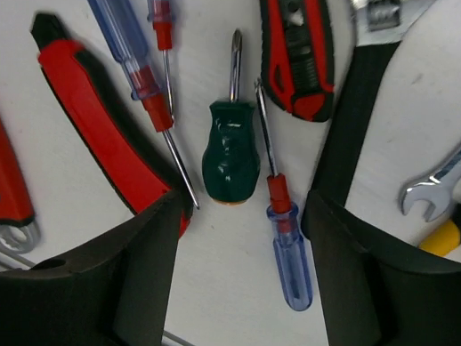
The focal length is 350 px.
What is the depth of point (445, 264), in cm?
7.2
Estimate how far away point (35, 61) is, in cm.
22.0
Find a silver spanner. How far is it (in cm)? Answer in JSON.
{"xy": [433, 188], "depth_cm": 21.8}
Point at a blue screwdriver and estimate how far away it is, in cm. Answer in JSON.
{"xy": [293, 272], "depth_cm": 23.9}
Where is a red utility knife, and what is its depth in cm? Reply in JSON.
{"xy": [141, 176], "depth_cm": 21.9}
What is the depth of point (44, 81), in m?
0.224
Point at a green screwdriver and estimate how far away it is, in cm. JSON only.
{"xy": [230, 163], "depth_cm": 20.0}
